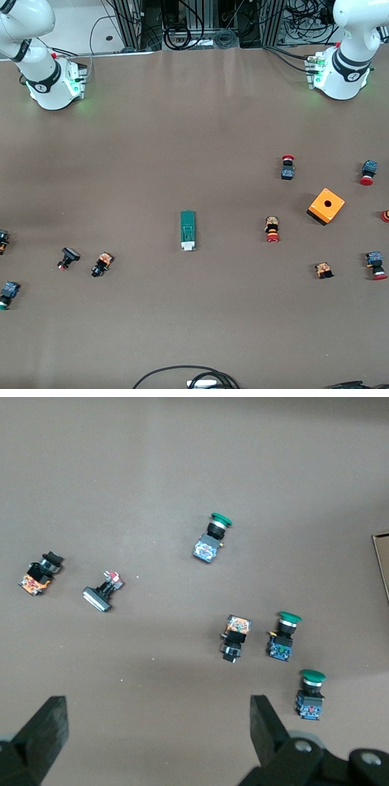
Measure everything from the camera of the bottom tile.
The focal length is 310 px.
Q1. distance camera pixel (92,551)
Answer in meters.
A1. 0.532 meters

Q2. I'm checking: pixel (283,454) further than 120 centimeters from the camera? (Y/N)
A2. N

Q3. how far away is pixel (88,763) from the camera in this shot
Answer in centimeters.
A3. 55.2 centimeters

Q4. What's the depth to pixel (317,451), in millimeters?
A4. 537 millimeters

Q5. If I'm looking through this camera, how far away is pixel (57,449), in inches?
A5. 20.5 inches

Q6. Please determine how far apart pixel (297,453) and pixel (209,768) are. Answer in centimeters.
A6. 56.9 centimeters

